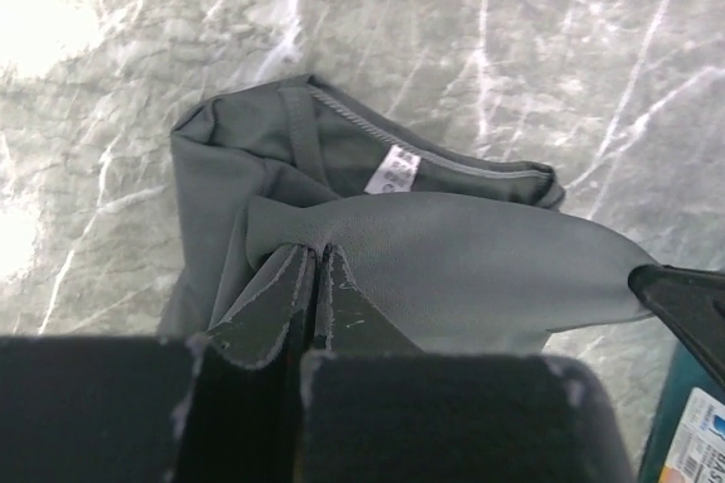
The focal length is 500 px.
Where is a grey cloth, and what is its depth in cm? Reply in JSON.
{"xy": [468, 259], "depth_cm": 21.0}
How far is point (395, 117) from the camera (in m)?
0.264
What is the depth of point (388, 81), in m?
0.257
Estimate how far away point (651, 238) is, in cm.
38.6
